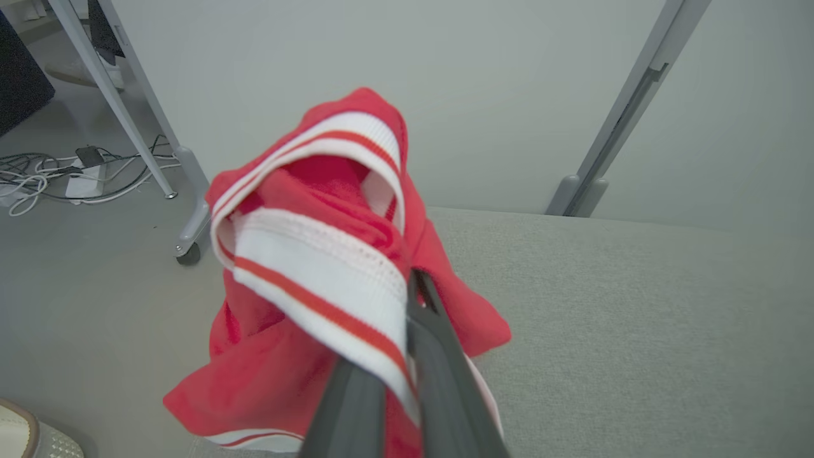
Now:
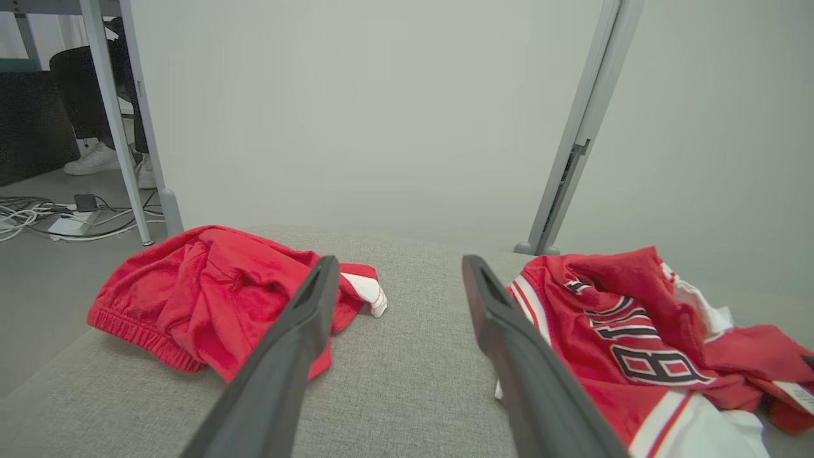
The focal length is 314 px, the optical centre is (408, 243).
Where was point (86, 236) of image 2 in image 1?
[106, 195]
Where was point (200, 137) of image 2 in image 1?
[205, 86]
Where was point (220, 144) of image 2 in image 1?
[230, 93]
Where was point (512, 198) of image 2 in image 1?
[566, 132]
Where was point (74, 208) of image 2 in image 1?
[80, 165]
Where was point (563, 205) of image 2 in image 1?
[622, 137]
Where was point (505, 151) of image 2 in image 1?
[566, 80]
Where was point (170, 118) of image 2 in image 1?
[165, 68]
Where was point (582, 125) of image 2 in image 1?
[662, 45]
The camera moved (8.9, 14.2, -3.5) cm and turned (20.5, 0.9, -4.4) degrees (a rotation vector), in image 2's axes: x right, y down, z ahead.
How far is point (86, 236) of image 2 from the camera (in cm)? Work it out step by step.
Match in image 1: (106, 195)
Lens distortion: too large to triangulate
Depth by eye: about 101.1 cm
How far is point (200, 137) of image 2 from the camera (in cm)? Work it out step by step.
Match in image 1: (205, 86)
Lens distortion: small
Corrected for the turn = (205, 86) rotated by (-20.5, -0.9, 4.4) degrees = (228, 196)
Disparity in y = 196 - 137 = 59 px
Pixels from centre = 196 - 243 = -47 px
Depth = (focal length * move down - pixels from centre * move ahead) / disparity = (314 * 14.2 - (-47) * (-3.5)) / 59 = (4458.8 - 164.5) / 59 = 4294.3 / 59 = 72.8 cm
